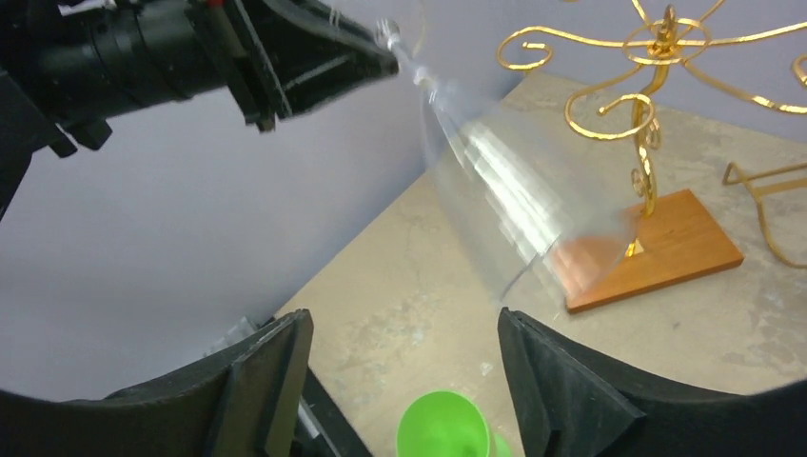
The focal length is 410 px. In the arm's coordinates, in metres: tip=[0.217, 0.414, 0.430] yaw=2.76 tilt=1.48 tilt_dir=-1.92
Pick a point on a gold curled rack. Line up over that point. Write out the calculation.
Gold curled rack: pixel (671, 29)
Spot straight below the gripper: below the picture
Offset right in the picture: about 0.189 m
Offset up in the picture: about 0.238 m
Picture right, in the arm's axes = (cos(yaw), sin(yaw)) = (cos(2.76), sin(2.76)) = (-0.928, 0.372)
Picture up, in the arm's axes = (-sin(yaw), cos(yaw)) = (-0.372, -0.928)
Move = offset right * picture right + offset up * picture up = 0.189 * (-0.928, 0.372) + 0.238 * (-0.372, -0.928) = (-0.264, -0.151) m
Target = tip + move = (0.217, 0.414) + (-0.264, -0.151) = (-0.047, 0.263) m
Distance to move = sqrt((-0.264)^2 + (-0.151)^2) = 0.304 m
Already lined up (within 0.02 m)? 0.304 >= 0.02, so no
